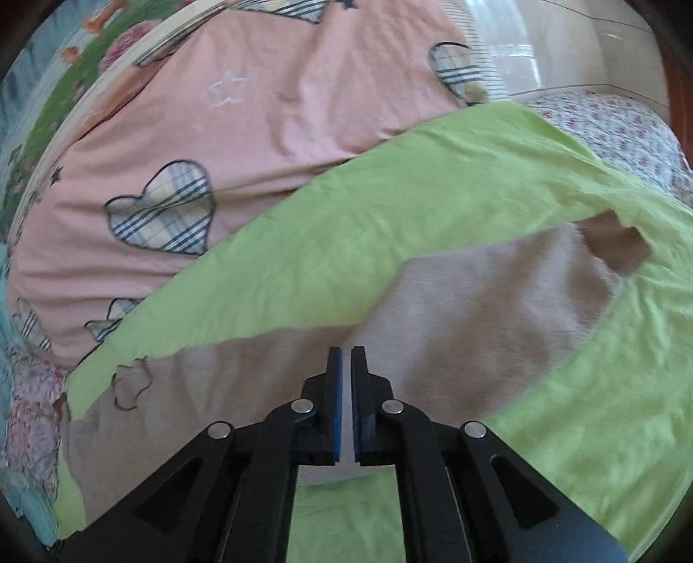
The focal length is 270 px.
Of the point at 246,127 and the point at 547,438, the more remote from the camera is the point at 246,127.
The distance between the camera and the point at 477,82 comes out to 34.4 centimeters.
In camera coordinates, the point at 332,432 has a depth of 6.9 centimeters.
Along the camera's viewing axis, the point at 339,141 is 38.7 centimeters out.
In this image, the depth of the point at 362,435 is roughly 6.7 centimeters.
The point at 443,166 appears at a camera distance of 33.0 centimeters.
